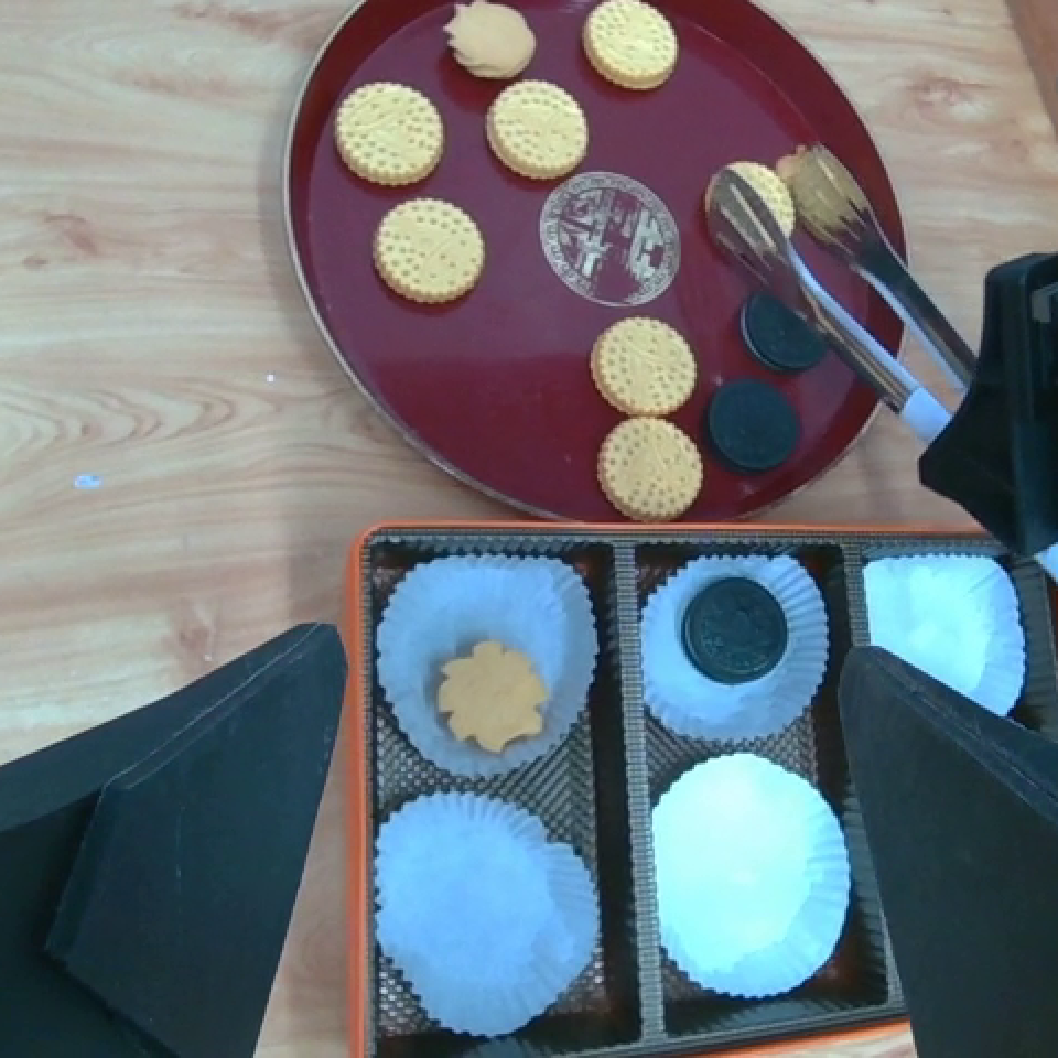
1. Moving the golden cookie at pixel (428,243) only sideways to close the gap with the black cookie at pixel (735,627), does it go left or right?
Right.
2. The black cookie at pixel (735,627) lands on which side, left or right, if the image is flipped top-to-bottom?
Right.
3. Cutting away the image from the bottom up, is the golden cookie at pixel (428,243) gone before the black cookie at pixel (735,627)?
No.
